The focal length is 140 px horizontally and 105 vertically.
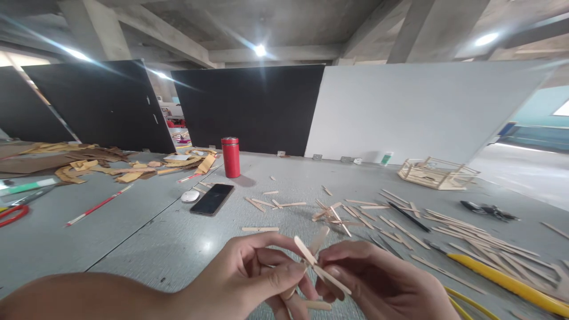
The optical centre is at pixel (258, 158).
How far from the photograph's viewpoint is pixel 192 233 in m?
0.35

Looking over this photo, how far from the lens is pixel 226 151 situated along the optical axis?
0.57 m

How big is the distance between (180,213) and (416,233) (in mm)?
633

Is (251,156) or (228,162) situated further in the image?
(251,156)

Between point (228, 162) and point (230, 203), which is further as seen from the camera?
point (228, 162)

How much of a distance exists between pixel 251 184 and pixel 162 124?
2.174 ft

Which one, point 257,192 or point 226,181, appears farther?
point 226,181

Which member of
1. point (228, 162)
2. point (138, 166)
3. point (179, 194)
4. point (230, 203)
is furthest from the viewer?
point (138, 166)

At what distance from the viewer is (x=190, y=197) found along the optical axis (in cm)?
46.3

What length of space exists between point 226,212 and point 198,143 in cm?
80.2

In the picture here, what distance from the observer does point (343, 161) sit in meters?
0.85

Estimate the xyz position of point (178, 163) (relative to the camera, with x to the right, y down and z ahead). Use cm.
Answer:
(-41.3, 3.1, 74.2)

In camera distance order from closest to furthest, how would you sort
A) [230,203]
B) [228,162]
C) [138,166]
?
[230,203] < [228,162] < [138,166]

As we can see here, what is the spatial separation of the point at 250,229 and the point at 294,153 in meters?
0.66

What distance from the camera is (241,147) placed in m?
0.99

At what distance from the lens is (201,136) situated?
0.99 metres

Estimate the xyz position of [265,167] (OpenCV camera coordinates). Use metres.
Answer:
(0.036, 0.058, 0.750)

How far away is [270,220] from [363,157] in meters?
0.76

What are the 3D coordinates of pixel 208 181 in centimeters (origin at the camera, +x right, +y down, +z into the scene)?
(-20.6, 12.3, 59.6)

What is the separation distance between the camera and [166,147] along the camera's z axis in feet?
2.88

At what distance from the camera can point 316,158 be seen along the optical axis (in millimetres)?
886

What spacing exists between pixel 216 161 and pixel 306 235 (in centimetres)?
61.4

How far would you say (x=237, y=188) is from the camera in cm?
54.7
